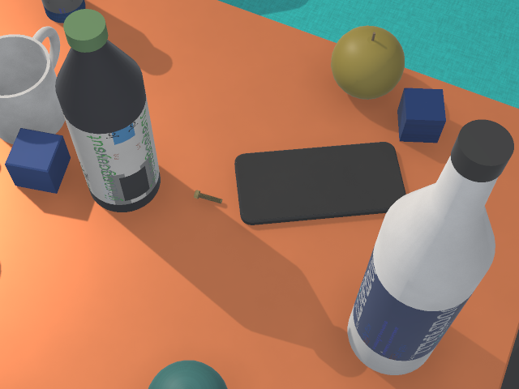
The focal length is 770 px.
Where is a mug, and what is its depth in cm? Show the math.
Pixel: (23, 74)
Endpoints: (26, 36), (32, 130)
Size in pixels = √((32 - 26)² + (130 - 36)²) = 94 px
Real size ≈ 8.9 cm
Depth = focal length × real size / size in pixels = 770 × 8.9 / 94 = 72.9 cm
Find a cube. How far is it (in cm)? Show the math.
Pixel: (421, 115)
Endpoints: (421, 88), (421, 142)
Size in pixels = 142 - 88 = 54 px
Real size ≈ 5.3 cm
Depth = focal length × real size / size in pixels = 770 × 5.3 / 54 = 75.6 cm
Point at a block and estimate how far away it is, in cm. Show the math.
Pixel: (38, 160)
Endpoints: (9, 155), (66, 165)
Size in pixels = √((66 - 9)² + (165 - 155)²) = 58 px
Real size ≈ 5.6 cm
Depth = focal length × real size / size in pixels = 770 × 5.6 / 58 = 74.3 cm
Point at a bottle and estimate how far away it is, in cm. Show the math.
Pixel: (107, 116)
Endpoints: (67, 123), (146, 97)
Size in pixels = √((146 - 67)² + (123 - 97)²) = 83 px
Real size ≈ 6.7 cm
Depth = focal length × real size / size in pixels = 770 × 6.7 / 83 = 62.2 cm
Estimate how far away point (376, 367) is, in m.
0.647
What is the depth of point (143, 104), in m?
0.623
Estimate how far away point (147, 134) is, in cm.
65.4
